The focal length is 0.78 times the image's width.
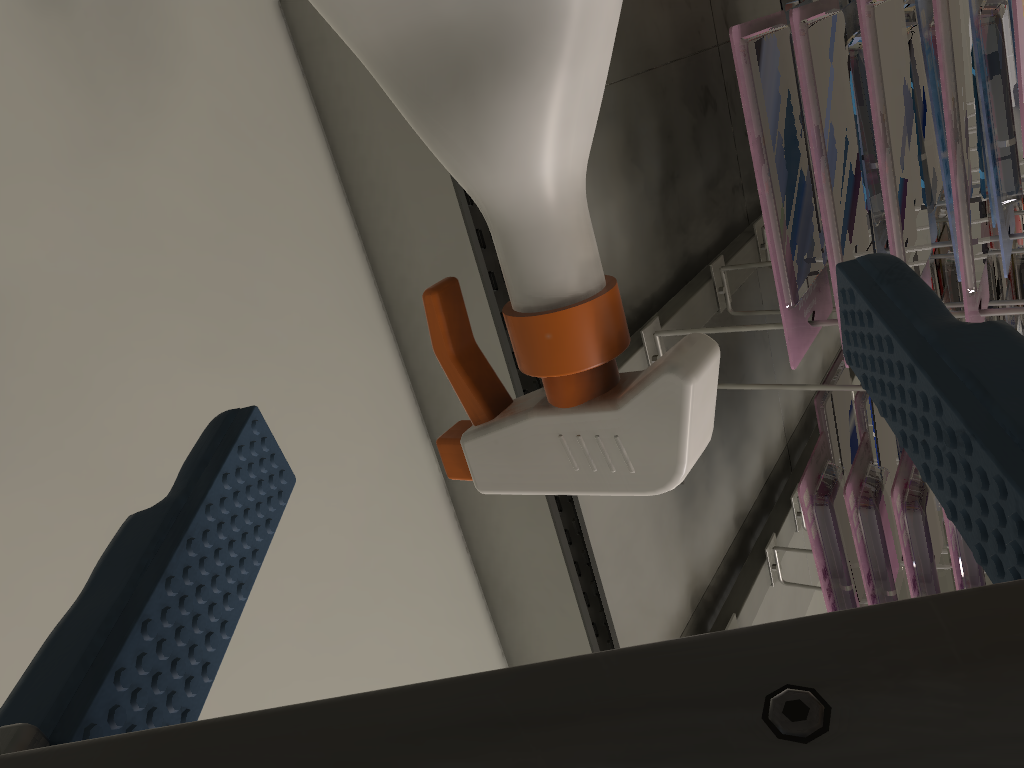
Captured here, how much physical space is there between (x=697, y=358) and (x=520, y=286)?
0.164ft

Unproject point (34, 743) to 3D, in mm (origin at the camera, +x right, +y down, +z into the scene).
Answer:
(-56, 42, 94)

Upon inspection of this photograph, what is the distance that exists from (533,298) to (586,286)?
0.57 inches

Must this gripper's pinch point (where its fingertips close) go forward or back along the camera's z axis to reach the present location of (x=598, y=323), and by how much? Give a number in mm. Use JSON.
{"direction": "forward", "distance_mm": 59}

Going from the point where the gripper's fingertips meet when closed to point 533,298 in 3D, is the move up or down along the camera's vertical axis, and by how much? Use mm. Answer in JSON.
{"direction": "up", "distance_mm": 22}

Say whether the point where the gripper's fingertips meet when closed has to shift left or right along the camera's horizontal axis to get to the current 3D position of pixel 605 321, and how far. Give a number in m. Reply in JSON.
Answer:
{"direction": "right", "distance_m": 0.019}

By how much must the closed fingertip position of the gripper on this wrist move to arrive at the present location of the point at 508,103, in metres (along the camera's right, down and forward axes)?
(-0.006, -0.064, 0.031)

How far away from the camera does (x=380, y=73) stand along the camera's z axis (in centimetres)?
20.4

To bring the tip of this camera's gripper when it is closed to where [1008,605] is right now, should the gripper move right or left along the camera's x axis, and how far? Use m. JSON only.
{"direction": "right", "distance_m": 0.032}

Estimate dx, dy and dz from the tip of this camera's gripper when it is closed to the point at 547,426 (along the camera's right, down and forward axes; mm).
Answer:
(5, 13, 78)

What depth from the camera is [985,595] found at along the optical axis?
0.203 ft

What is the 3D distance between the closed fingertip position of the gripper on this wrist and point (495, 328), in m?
0.310

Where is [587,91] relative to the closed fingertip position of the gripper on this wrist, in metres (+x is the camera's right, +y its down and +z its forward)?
(0.012, -0.069, 0.036)

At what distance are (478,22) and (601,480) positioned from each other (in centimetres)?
12.5

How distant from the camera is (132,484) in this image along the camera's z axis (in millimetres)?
370

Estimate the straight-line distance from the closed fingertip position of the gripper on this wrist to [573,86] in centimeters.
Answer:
7.6

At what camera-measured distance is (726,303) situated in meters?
0.672

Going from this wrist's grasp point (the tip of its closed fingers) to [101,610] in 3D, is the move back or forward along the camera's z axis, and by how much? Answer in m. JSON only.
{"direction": "back", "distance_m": 0.041}

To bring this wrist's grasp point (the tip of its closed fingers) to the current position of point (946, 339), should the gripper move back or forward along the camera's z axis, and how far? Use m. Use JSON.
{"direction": "back", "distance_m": 0.044}

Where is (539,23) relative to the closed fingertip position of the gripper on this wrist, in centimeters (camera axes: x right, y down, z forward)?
(0.0, -7.9, 2.2)
